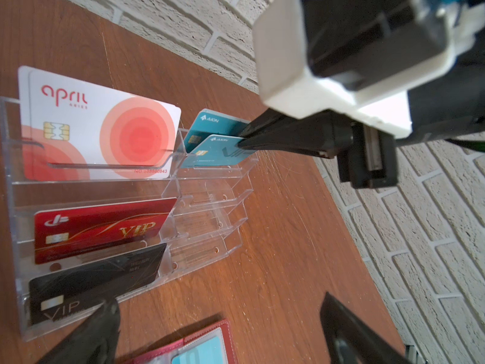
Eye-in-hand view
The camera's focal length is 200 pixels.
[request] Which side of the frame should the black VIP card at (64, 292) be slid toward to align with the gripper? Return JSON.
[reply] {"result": "right"}
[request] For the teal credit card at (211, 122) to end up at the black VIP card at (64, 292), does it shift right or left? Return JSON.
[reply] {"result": "left"}
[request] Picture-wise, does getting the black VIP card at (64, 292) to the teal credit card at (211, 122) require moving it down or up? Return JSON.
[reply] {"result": "up"}
